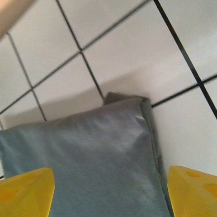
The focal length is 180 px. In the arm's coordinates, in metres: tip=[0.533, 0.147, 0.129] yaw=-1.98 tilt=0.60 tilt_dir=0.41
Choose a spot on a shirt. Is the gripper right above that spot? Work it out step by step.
Shirt: at (88, 158)
Going straight down, the gripper lands at: (150, 139)
Offset right in the image ~ -0.073 m
Offset up in the image ~ -0.028 m
Image right, in the arm's axes = (cos(yaw), sin(yaw)) = (cos(-1.98), sin(-1.98)) = (-0.398, -0.917)
Image up, in the arm's axes = (-sin(yaw), cos(yaw)) = (0.917, -0.398)
Move = offset right * image right + offset up * image up = -0.073 * (-0.398, -0.917) + (-0.028) * (0.917, -0.398) = (0.003, 0.078) m
Target = tip + move = (0.533, 0.147) + (0.003, 0.078) = (0.536, 0.225) m
Distance to move = sqrt(0.003**2 + 0.078**2) = 0.078 m
Lined up (within 0.02 m)? 0.078 >= 0.02, so no
